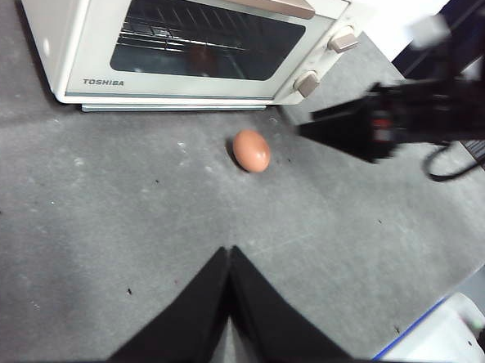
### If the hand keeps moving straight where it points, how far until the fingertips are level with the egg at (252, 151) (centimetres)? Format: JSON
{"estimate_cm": 33.5}

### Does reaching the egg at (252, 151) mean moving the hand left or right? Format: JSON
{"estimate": "right"}

